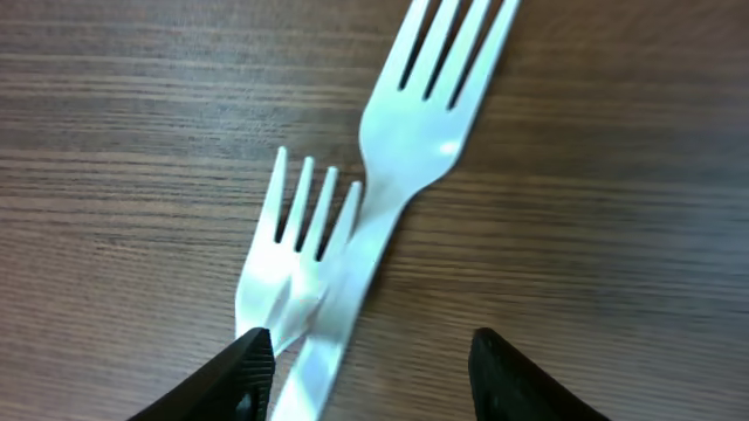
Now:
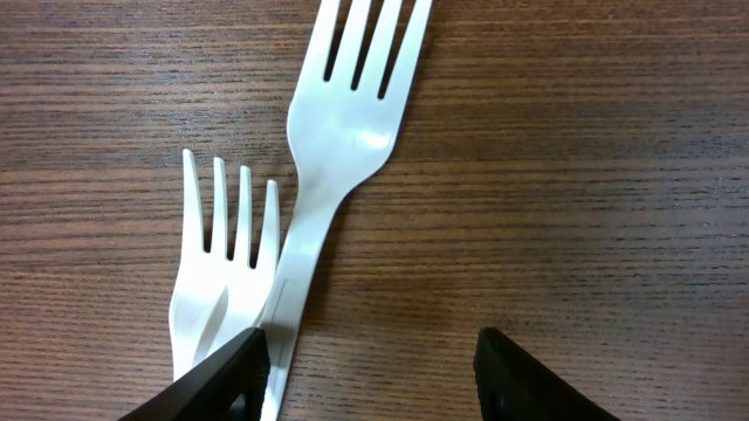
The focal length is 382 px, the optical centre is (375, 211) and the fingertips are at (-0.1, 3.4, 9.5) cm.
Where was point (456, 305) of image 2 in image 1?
[502, 309]
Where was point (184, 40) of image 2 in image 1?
[271, 44]
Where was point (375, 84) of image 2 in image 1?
[445, 97]
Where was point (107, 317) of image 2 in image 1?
[173, 292]
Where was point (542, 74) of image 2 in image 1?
[605, 97]
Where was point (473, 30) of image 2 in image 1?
[541, 54]
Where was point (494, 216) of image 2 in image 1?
[544, 229]
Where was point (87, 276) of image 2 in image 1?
[159, 252]
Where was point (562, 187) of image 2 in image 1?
[612, 206]
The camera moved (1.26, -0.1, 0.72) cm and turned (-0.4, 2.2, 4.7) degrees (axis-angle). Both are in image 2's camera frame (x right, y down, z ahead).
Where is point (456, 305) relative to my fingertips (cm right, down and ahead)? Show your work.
Match in image 1: (502, 309)
Lens distortion: small
With the camera's turn undone = (502, 309) rotated by (0.4, -2.2, -4.7) degrees = (493, 295)
Disparity in x = 493 - 456 = 37 px
Pixels from centre = 493 - 375 = 118 px
Depth = (focal length * move right - pixels from centre * move ahead) / disparity = (382 * 1.26 - 118 * 0.72) / 37 = (481.32 - 84.96) / 37 = 396.36 / 37 = 10.7 cm
Right of the camera = (x - centre x) * depth / focal length = (456 - 375) * 10.7 / 382 = 2.3 cm
Down from the camera = (y - centre y) * depth / focal length = (305 - 211) * 10.7 / 382 = 2.6 cm
From the fingertips = (right, down, depth) - fingertips = (2.3, 2.6, 10.7) - (-0.1, 3.4, 9.5) = (2.4, -0.8, 1.2) cm
Between the fingers? maybe
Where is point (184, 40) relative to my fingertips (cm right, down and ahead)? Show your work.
Match in image 1: (271, 44)
Lens distortion: small
With the camera's turn undone = (271, 44) rotated by (0.4, -2.2, -4.7) degrees = (241, 49)
Disparity in x = 241 - 184 = 57 px
Pixels from centre = 241 - 375 = -134 px
Depth = (focal length * move right - pixels from centre * move ahead) / disparity = (382 * 1.26 - (-134) * 0.72) / 57 = (481.32 - (-96.48)) / 57 = 577.8 / 57 = 10.1 cm
Right of the camera = (x - centre x) * depth / focal length = (184 - 375) * 10.1 / 382 = -5.0 cm
Down from the camera = (y - centre y) * depth / focal length = (40 - 211) * 10.1 / 382 = -4.5 cm
From the fingertips = (right, down, depth) - fingertips = (-5.0, -4.5, 10.1) - (-0.1, 3.4, 9.5) = (-4.9, -7.9, 0.6) cm
Between the fingers? no
